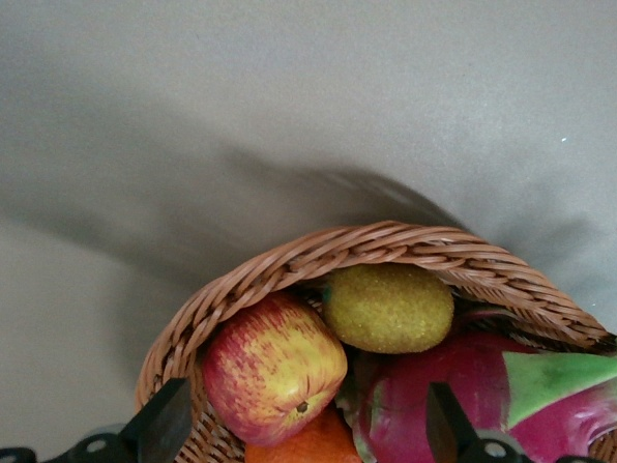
<question>How far must I translate sideways so my jaws align with the apple @ (275,369)?</question>
<answer>left 1.6 cm</answer>
<question>How far in front of the end effector tip, along its axis, is the apple @ (275,369)?</question>
<answer>1.4 cm</answer>
